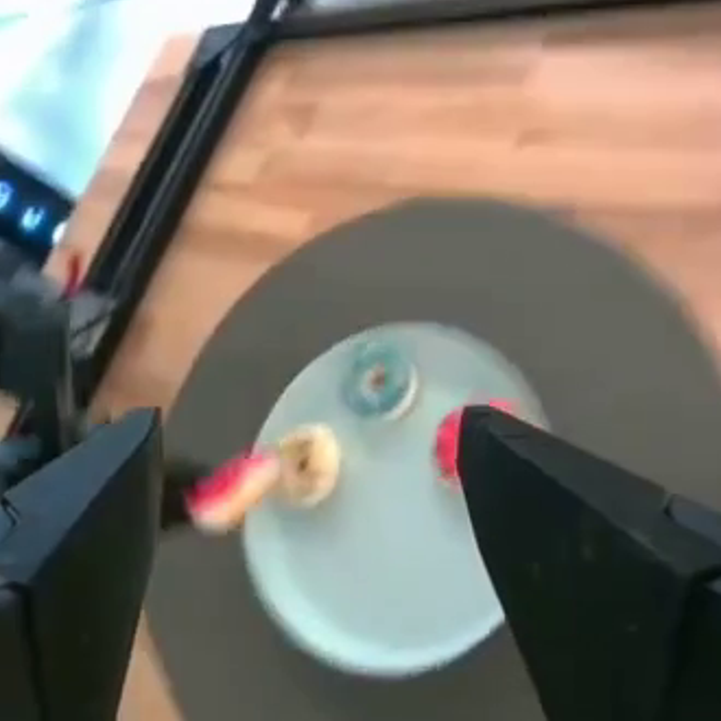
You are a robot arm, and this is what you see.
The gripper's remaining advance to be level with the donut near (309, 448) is 28 cm.
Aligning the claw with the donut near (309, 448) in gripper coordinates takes 2 cm right and 17 cm down.
